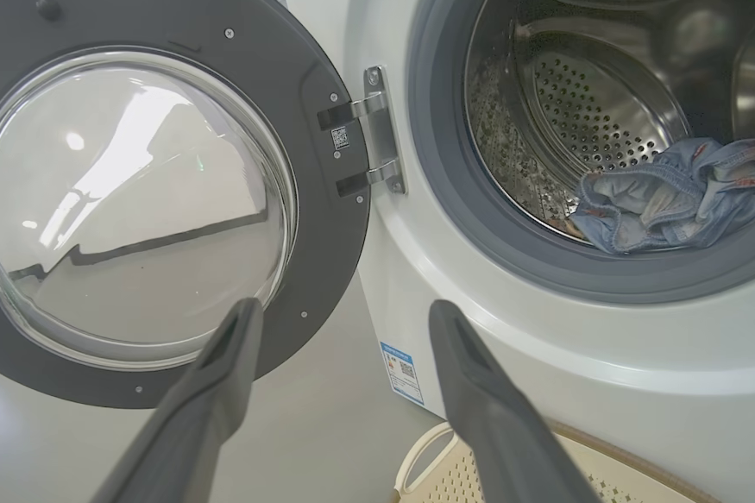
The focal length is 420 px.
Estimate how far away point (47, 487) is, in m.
0.732
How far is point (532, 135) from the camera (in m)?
0.706
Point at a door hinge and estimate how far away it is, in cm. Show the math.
Pixel: (378, 130)
Endpoints: (364, 71), (385, 181)
Span in pixels = √((385 − 364)² + (181 − 71)²) = 112 px
True span ≈ 11.8 cm
Distance from the camera = focal length × true span / span in pixels = 420 × 11.8 / 112 = 44.2 cm
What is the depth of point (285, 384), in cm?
85.9
